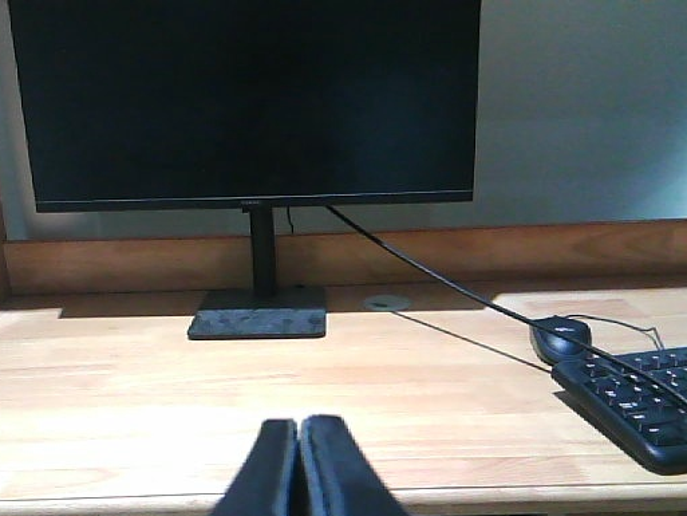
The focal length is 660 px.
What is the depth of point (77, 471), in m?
0.56
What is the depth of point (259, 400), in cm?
67.3
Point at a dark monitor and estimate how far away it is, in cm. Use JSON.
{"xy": [248, 99], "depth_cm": 79.1}
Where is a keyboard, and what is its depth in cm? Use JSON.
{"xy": [656, 409], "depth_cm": 57.3}
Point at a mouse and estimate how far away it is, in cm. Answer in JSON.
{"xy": [560, 335], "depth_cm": 69.2}
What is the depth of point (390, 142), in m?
0.80
